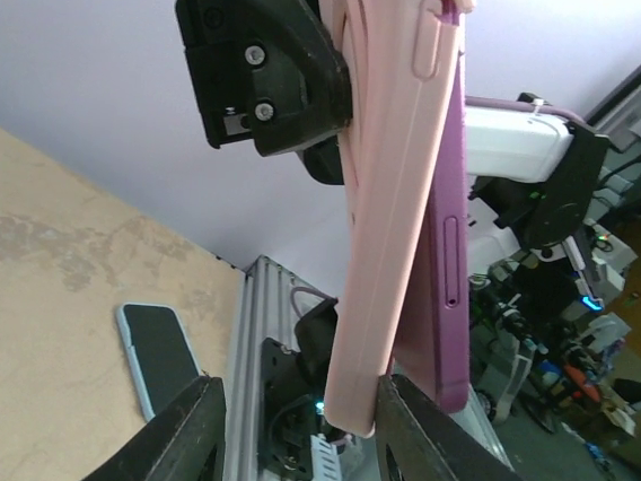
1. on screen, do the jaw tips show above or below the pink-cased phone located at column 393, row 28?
In the picture, the jaw tips are below the pink-cased phone located at column 393, row 28.
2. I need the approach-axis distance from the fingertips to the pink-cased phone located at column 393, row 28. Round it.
0.01m from the fingertips.
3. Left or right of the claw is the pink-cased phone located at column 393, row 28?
Right!
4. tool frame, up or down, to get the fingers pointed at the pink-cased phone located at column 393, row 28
Move the gripper up.
